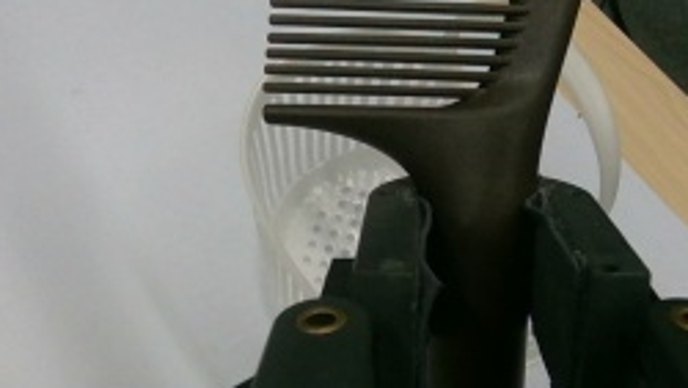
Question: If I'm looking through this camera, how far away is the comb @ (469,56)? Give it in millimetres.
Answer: 76 mm

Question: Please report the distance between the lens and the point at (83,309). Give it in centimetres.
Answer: 27 cm

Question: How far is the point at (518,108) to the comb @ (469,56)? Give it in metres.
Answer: 0.01 m

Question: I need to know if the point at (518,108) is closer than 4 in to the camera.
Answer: Yes

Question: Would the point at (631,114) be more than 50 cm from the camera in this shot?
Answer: No

